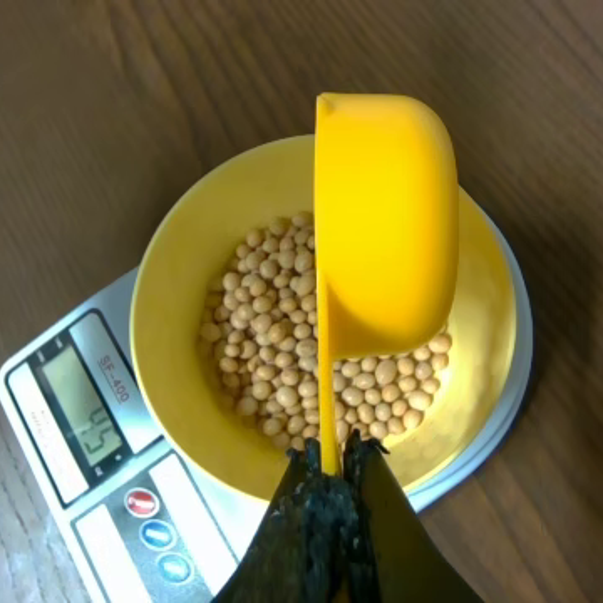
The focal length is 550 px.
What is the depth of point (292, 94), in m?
0.286
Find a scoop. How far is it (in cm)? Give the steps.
Pixel: (386, 183)
Endpoints: (315, 247), (456, 247)
Span in pixels = 456 − 315 = 141 px
Physical span ≈ 2.8 cm
Distance from the camera = focal length × physical span ÷ span in pixels = 550 × 2.8 ÷ 141 = 10.9 cm
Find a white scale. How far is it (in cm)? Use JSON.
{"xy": [154, 525], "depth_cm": 21.5}
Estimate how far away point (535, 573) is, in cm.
21.4
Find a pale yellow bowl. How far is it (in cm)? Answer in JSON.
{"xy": [255, 190], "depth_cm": 19.6}
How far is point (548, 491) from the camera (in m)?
0.221
